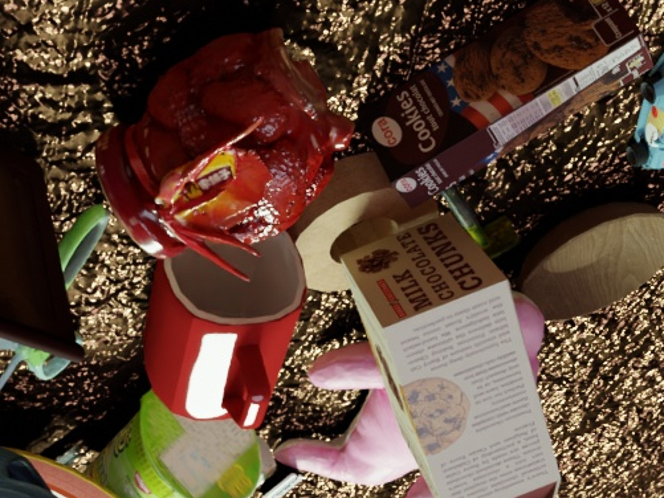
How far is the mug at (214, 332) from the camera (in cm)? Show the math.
Edge pixels: (258, 242), (258, 427)
True size ≈ 10.5 cm
Apparent size = 427 − 242 = 185 px
Focal length ≈ 1220 px
Depth = focal length × true size / apparent size = 1220 × 10.5 / 185 = 69.2 cm
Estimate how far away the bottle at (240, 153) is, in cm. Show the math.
Edge pixels: (136, 243), (314, 70)
True size ≈ 11.7 cm
Apparent size = √((314 − 136)² + (243 − 70)²) = 248 px
Depth = focal length × true size / apparent size = 1220 × 11.7 / 248 = 57.6 cm
